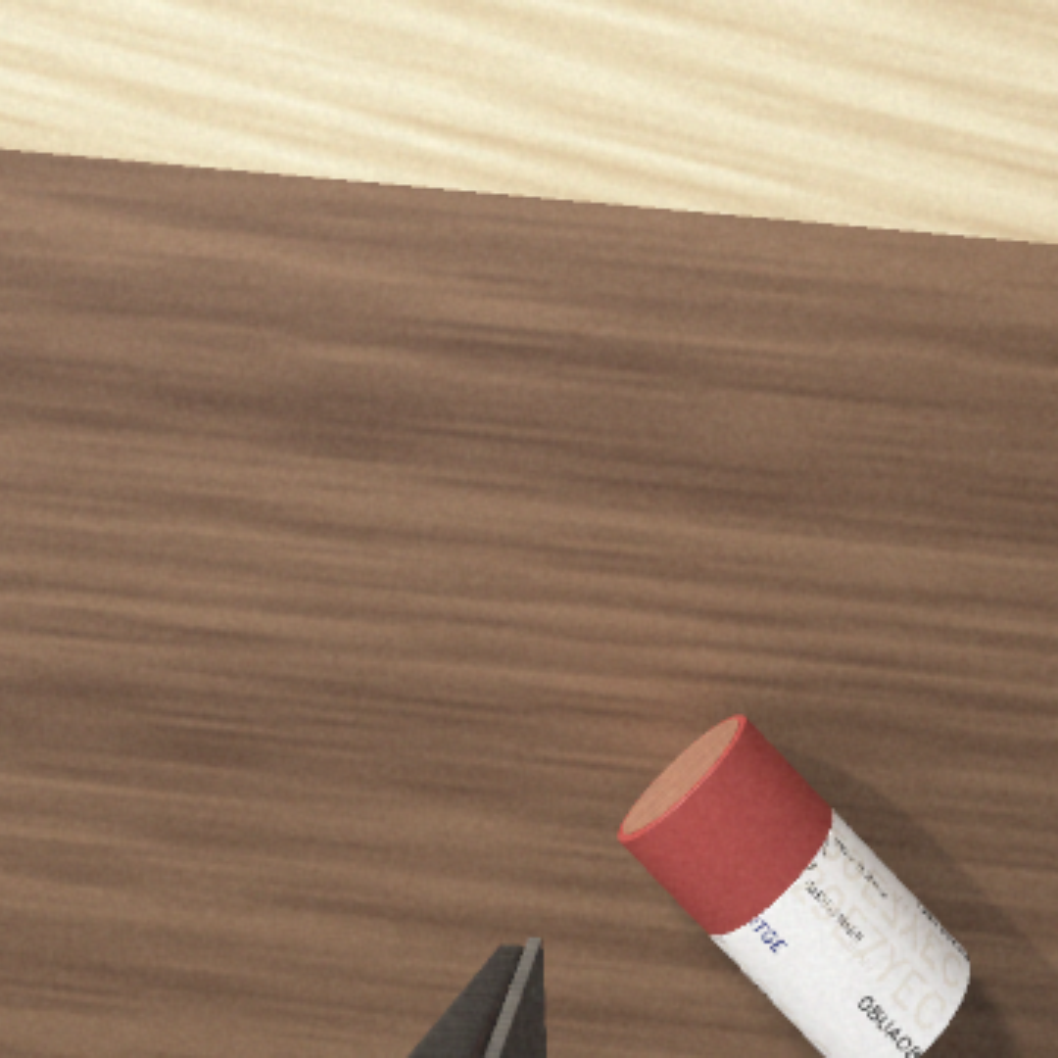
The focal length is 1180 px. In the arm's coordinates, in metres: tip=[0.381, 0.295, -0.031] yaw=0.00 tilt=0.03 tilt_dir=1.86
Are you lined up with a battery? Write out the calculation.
Battery: at (797, 897)
Where the gripper would land: (855, 859)
Offset right in the picture ≈ -0.009 m
Offset up in the picture ≈ -0.002 m
Picture right, in the arm's axes = (cos(yaw), sin(yaw)) = (cos(0.00), sin(0.00)) = (1.000, 0.000)
Picture up, in the arm's axes = (-sin(yaw), cos(yaw)) = (0.000, 1.000)
Move = offset right × picture right + offset up × picture up = -0.009 × (1.000, 0.000) + (-0.002) × (0.000, 1.000) = (-0.009, -0.002) m
New position = tip + move = (0.381, 0.295) + (-0.009, -0.002) = (0.372, 0.293) m
Length of the move = √((-0.009)² + (-0.002)²) = 0.009 m
Lined up (within 0.02 m)? 0.009 < 0.02, so yes
